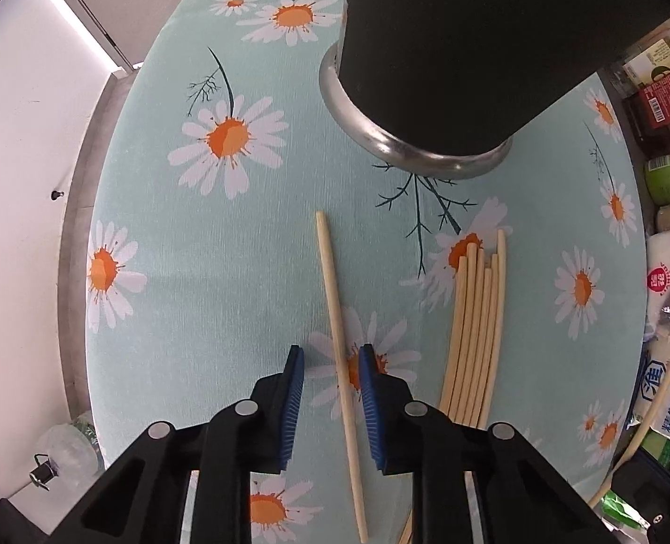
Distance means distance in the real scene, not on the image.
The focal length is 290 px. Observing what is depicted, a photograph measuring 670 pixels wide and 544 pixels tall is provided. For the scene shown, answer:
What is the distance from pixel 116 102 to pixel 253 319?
0.570 ft

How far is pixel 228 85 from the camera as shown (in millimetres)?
131

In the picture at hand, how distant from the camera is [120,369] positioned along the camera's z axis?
0.119 meters

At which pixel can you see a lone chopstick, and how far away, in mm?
[339, 344], 128 mm

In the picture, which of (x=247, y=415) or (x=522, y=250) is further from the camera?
(x=522, y=250)

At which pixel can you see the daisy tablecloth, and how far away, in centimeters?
(219, 259), 12.6 centimeters

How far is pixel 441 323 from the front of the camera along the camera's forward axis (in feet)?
0.434

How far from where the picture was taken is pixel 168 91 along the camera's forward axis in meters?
0.129

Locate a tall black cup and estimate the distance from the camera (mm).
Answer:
(449, 48), 64 mm

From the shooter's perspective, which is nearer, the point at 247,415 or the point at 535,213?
the point at 247,415

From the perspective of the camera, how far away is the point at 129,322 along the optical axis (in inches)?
4.76

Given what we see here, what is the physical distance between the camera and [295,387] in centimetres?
10.3

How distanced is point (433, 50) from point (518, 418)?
18.9 cm

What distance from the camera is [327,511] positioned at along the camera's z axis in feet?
0.402

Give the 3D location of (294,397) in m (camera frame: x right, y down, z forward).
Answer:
(-0.015, 0.045, 0.097)

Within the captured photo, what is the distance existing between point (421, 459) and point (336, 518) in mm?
116

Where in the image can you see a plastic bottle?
[64,447]

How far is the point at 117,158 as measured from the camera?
125 millimetres

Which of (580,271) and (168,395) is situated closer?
(168,395)

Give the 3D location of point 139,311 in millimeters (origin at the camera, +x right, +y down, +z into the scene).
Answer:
(-99, 19, 122)

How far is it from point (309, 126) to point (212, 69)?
3.03 inches
